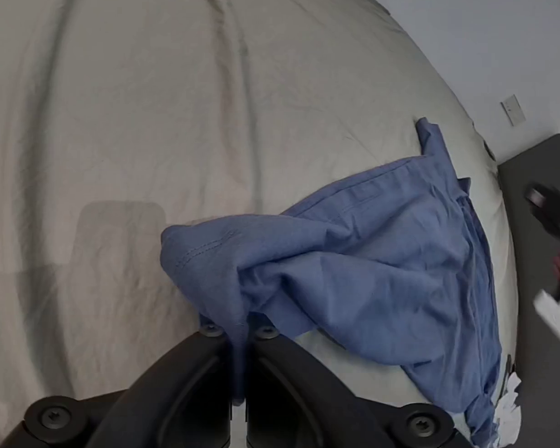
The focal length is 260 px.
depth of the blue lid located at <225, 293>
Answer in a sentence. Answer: This photo doesn't show any blue lid.
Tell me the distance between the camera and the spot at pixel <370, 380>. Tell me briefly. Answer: Roughly 8.3 in from the viewpoint.
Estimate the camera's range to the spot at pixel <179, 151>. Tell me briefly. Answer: About 6.2 in from the camera.
